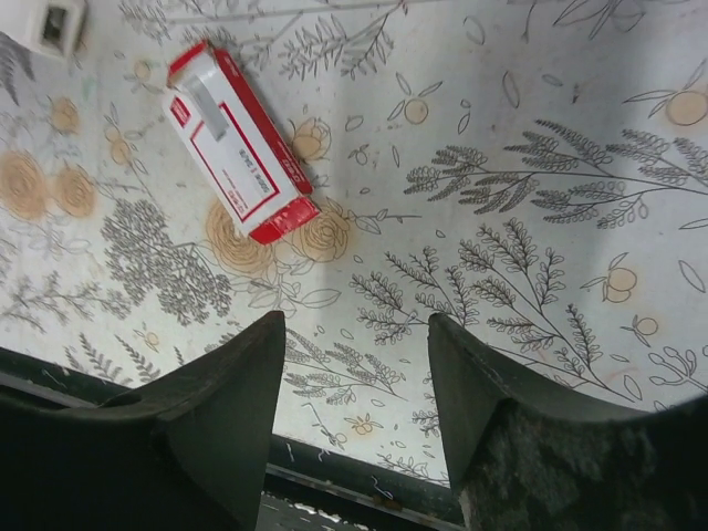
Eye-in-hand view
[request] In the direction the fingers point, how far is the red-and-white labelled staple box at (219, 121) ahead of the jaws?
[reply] 0.078m
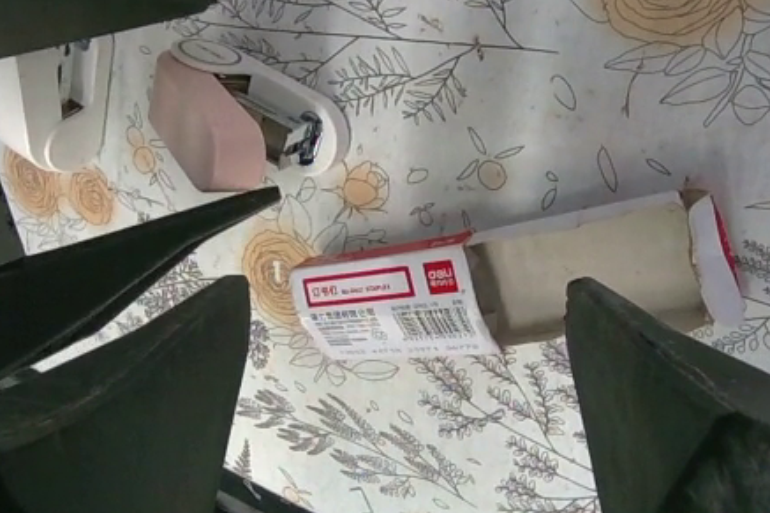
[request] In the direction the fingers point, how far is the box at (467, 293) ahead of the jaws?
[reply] 0.029m
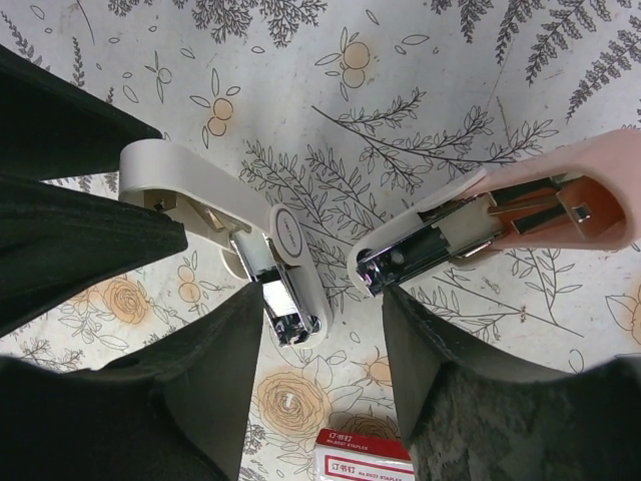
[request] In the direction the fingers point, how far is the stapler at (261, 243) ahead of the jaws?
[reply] 0.020m
